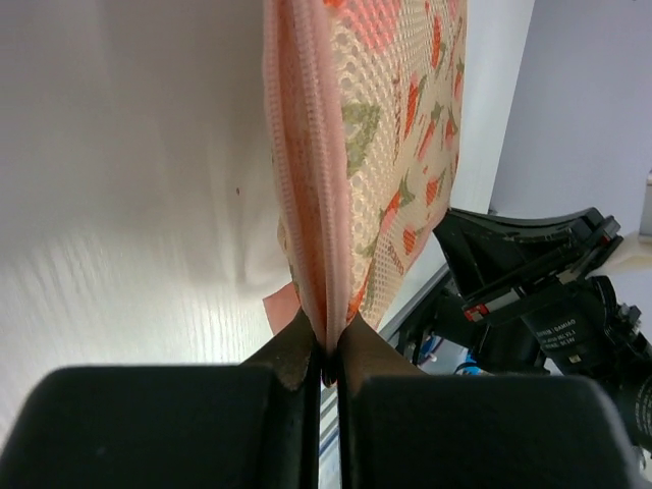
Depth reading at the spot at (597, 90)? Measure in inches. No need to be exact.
I'd estimate 24 inches.
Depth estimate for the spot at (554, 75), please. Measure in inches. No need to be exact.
Estimated at 24 inches.
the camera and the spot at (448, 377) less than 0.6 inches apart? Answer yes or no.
no
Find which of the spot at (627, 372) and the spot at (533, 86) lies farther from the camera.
The spot at (533, 86), by depth.
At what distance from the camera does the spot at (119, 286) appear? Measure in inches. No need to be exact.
About 6 inches.
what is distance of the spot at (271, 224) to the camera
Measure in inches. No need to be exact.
Its depth is about 9 inches.
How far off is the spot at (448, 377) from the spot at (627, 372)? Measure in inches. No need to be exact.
Looks like 10 inches.
